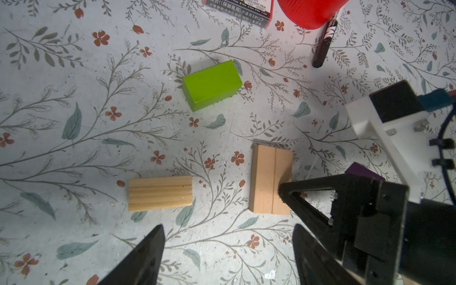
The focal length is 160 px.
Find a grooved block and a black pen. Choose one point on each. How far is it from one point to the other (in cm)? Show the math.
Grooved block: at (263, 161), depth: about 19.6 cm
Black pen: at (323, 48), depth: about 24.6 cm
Offset across the image: about 18.8 cm
Depth offset = 24.6 - 19.6 = 5.0 cm
Distance = sqrt(offset across the image^2 + depth offset^2) = sqrt(18.8^2 + 5.0^2) = 19.5 cm
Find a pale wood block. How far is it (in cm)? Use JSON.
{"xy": [157, 193], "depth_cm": 16.1}
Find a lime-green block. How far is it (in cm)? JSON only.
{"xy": [214, 83], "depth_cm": 17.5}
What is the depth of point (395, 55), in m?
0.32
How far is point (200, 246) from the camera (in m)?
0.18
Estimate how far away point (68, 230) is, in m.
0.15
